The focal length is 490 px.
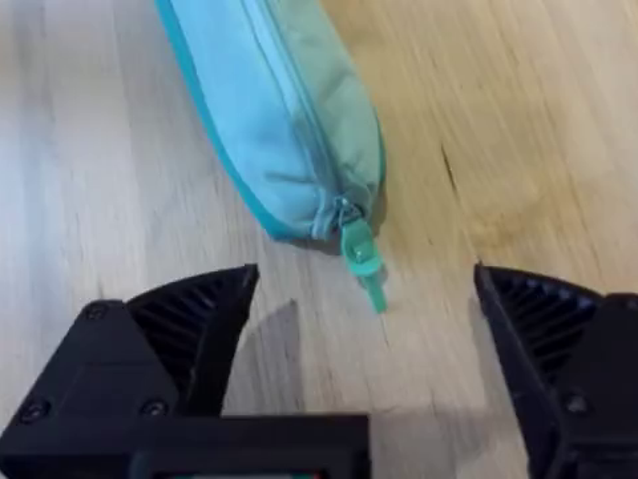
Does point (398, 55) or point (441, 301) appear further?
point (398, 55)

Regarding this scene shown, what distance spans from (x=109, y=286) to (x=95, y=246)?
2.6 centimetres

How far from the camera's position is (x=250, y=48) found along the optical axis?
21.4 cm

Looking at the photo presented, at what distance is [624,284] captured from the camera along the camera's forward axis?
253 mm

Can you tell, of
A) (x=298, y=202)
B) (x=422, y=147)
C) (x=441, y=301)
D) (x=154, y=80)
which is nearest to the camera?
(x=298, y=202)

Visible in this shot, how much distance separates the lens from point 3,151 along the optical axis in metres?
0.319

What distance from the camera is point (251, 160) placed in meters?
0.246

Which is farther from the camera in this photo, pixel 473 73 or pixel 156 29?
pixel 156 29

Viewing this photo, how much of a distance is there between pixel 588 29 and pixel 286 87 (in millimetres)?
212

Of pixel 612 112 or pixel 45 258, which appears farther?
pixel 45 258

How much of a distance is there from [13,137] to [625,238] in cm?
37.1

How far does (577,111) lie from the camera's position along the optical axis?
279mm

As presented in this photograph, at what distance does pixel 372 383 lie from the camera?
0.844ft

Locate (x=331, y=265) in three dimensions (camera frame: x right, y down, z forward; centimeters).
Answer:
(0.7, 1.5, 27.6)

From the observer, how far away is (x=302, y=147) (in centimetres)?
21.1

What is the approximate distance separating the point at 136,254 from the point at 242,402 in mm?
105

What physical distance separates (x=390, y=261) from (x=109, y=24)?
244mm

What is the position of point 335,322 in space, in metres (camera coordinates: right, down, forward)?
(0.009, 0.046, 0.267)

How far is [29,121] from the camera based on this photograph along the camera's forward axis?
1.056 feet

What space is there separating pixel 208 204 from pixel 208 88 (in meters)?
0.067

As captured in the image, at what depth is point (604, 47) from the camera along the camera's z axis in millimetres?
287

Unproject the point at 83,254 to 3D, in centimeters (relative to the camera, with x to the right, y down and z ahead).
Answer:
(-13.6, 0.9, 29.6)

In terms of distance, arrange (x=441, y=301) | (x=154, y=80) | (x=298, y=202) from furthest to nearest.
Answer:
(x=154, y=80), (x=441, y=301), (x=298, y=202)
